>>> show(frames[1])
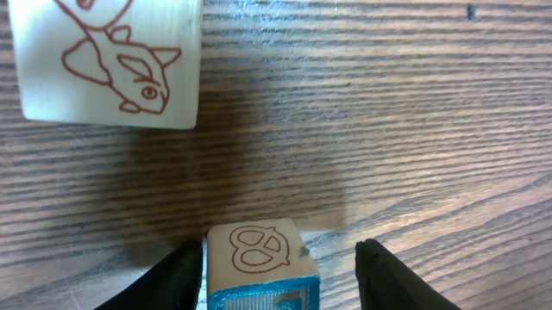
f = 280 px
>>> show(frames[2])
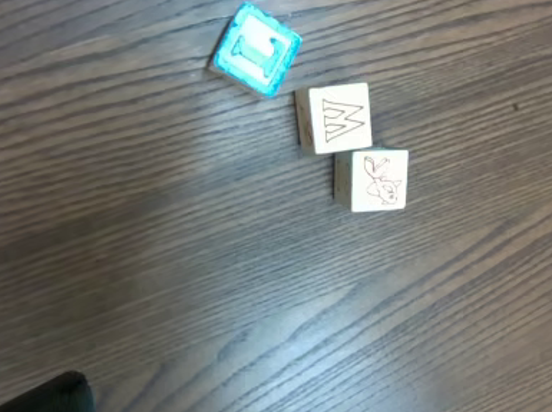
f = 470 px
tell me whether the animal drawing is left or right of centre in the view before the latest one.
left
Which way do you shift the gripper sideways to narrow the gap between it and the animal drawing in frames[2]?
right
